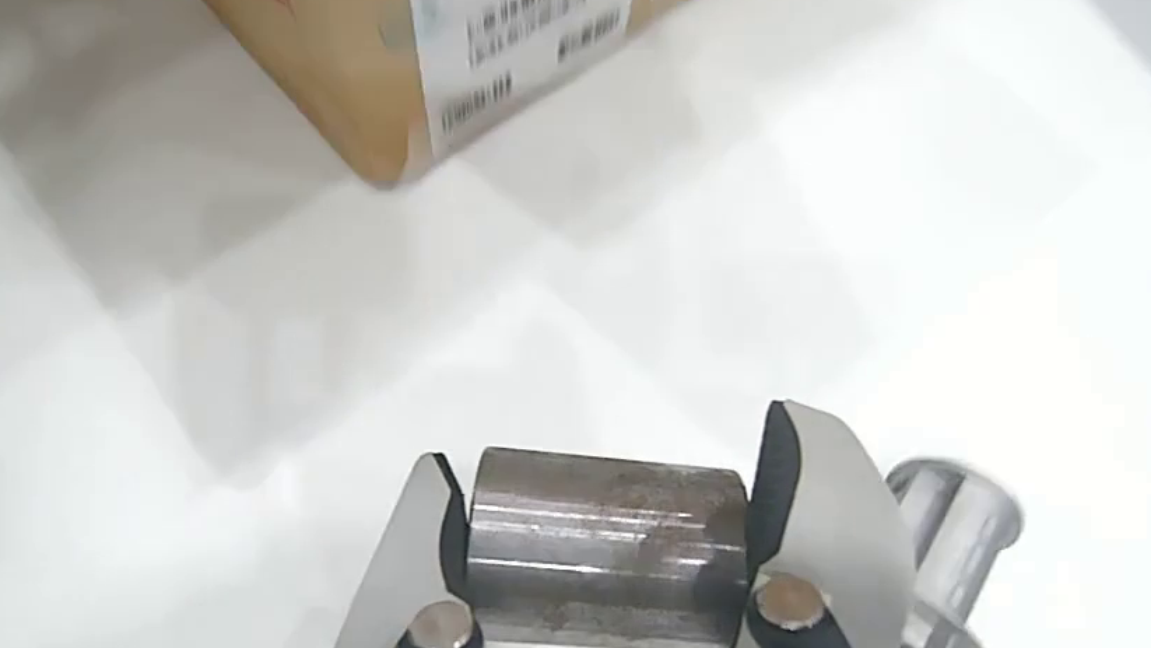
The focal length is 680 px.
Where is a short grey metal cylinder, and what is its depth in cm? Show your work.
Location: (582, 552)
Edges: (601, 647), (614, 460)
Size in the image = sqrt((614 - 601)^2 + (647 - 460)^2) = 187 px
Physical size: about 3.2 cm
Depth = focal length * physical size / size in the image = 680 * 3.2 / 187 = 11.6 cm
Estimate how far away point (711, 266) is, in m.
0.262
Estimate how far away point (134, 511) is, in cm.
21.0
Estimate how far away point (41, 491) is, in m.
0.207
